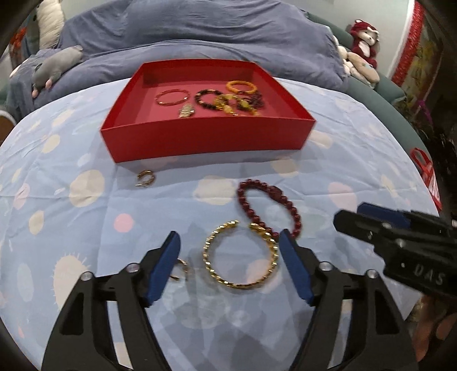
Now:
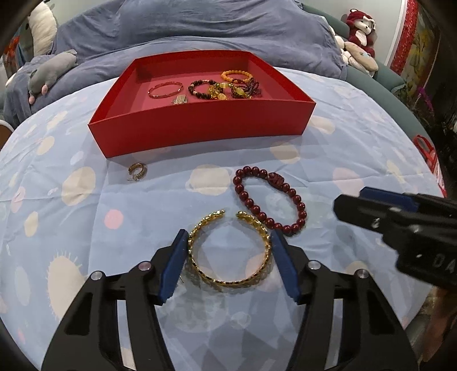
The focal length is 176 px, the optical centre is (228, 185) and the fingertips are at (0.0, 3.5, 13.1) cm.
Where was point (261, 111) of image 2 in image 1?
[264, 128]
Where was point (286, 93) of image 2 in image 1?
[289, 109]
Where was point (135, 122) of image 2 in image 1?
[145, 131]
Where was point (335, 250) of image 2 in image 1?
[332, 257]
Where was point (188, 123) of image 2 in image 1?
[196, 135]
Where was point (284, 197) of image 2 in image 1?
[282, 209]
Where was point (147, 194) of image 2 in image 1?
[156, 201]
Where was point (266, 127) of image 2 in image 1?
[268, 142]
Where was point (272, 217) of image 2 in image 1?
[270, 227]
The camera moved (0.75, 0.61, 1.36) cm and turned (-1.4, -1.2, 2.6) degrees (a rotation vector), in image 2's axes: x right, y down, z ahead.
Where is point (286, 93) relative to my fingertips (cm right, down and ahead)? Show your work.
Same point in image 1: (289, 109)
Lens distortion: too large to triangulate
Depth: about 21.5 cm
Right of the camera: about 8.3 cm
Down from the camera: about -13.0 cm
Offset = (right, down, depth) - fingertips = (8.3, -13.0, 21.5) - (0.0, 3.5, 13.1) = (8.3, -16.5, 8.4) cm
Between the fingers? no
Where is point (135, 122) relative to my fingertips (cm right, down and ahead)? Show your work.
Same point in image 1: (145, 131)
Lens distortion: too large to triangulate
Depth: about 13.7 cm
Right of the camera: about -8.5 cm
Down from the camera: about -5.8 cm
Offset = (right, down, depth) - fingertips = (-8.5, -5.8, 13.7) - (0.0, 3.5, 13.1) = (-8.5, -9.3, 0.6) cm
Between the fingers? no
